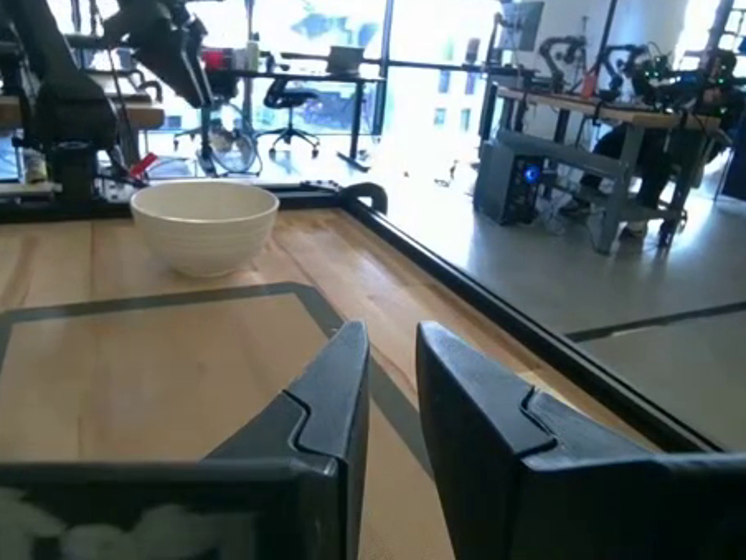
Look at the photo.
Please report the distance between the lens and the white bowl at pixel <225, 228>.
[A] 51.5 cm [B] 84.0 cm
A

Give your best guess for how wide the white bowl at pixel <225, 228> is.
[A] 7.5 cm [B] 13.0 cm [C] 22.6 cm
B

